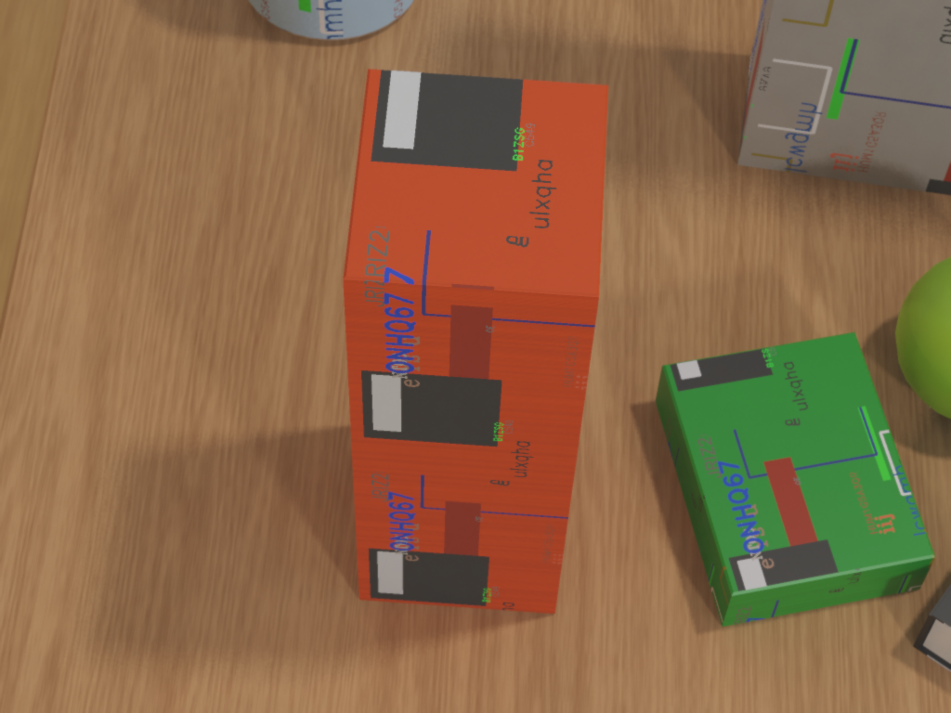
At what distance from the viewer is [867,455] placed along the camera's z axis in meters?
0.72

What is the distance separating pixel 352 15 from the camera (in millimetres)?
826

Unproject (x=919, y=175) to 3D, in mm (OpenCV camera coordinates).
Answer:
(167, -68, 803)

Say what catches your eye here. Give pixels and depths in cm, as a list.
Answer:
- box [470, 331]: 56.6 cm

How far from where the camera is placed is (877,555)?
70.3 centimetres

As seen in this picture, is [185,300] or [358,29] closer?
[185,300]

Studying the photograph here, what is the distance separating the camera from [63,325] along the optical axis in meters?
0.77

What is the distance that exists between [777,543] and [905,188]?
6.97 inches

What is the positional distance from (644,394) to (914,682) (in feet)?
0.46

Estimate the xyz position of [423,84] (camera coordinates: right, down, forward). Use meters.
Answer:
(-0.014, -0.074, 0.580)

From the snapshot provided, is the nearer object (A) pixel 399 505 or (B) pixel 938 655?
(A) pixel 399 505

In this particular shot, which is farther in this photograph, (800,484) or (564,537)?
(800,484)

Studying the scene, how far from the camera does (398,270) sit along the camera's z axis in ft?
1.80

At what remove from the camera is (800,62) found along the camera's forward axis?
75.9 centimetres

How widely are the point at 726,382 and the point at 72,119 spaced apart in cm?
27.4

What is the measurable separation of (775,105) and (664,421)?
0.414ft

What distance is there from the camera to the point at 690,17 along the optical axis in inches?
33.59

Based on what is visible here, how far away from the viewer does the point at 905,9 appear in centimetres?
72.7
